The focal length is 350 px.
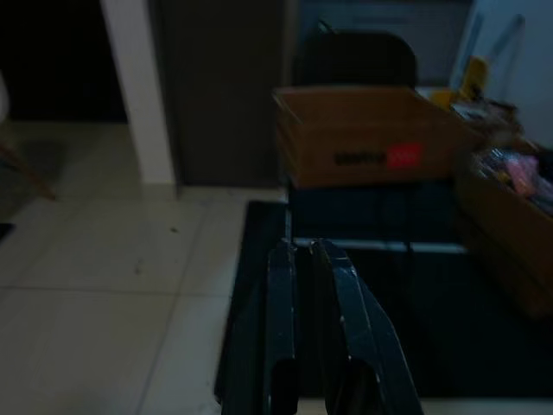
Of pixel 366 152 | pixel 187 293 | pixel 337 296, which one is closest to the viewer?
pixel 337 296

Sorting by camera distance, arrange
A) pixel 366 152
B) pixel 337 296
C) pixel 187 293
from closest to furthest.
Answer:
1. pixel 337 296
2. pixel 366 152
3. pixel 187 293

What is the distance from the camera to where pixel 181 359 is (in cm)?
94.3

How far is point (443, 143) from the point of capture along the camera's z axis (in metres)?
0.913

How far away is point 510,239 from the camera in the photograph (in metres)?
1.058

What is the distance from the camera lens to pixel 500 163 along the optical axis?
3.584 ft

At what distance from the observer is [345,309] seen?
0.074m

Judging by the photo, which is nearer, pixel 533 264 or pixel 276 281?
pixel 276 281

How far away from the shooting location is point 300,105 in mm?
1077

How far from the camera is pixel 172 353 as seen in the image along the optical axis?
37.62 inches

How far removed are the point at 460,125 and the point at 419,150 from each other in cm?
11.9

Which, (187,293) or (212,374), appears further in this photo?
(187,293)

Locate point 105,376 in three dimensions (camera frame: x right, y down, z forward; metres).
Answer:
(-0.448, 0.438, 0.901)

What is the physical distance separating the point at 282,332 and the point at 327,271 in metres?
0.024

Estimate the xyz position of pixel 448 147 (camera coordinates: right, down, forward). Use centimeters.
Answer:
(44.2, -15.6, 92.1)

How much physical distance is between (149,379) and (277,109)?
0.805m

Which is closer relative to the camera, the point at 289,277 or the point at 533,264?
the point at 289,277

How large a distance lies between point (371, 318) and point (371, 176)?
2.915 feet

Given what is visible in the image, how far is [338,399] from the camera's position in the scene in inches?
2.87

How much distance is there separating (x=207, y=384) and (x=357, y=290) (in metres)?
0.937

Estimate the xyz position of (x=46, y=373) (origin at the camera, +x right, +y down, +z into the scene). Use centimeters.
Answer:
(-60.0, 42.8, 89.9)

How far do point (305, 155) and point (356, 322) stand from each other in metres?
0.807

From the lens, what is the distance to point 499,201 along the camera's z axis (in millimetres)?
1083
